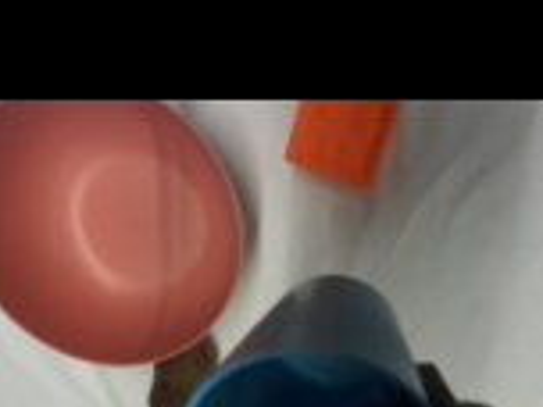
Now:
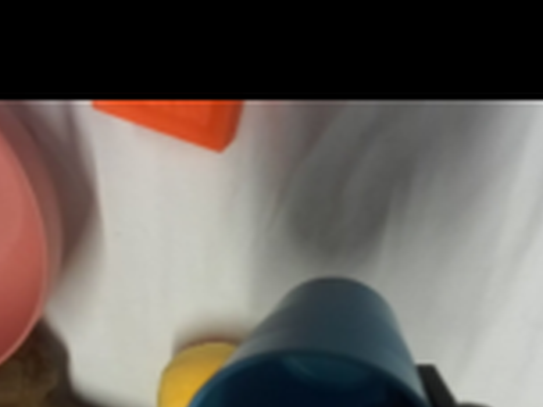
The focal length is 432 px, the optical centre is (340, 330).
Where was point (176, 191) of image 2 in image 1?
[320, 223]
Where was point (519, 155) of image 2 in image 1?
out of view
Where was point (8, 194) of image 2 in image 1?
[198, 226]
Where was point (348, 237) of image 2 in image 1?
[451, 260]
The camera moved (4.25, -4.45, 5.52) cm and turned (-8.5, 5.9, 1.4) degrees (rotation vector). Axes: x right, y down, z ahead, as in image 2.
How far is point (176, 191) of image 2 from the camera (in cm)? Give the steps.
In image 1: (320, 223)
Lens distortion: small
Corrected for the turn = (320, 223) rotated by (8.5, -5.9, -1.4) degrees = (269, 151)
Shift in x = 269 - 176 = 93 px
Pixels from centre = 269 - 340 = -71 px
Depth = (focal length * move right - pixels from centre * move ahead) / shift = (432 * 4.25 - (-71) * 5.52) / 93 = (1836 - (-391.92)) / 93 = 2227.92 / 93 = 24.0 cm
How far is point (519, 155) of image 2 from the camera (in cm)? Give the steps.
In image 1: out of view, so can't triangulate
Depth by eye ~ 24.9 cm
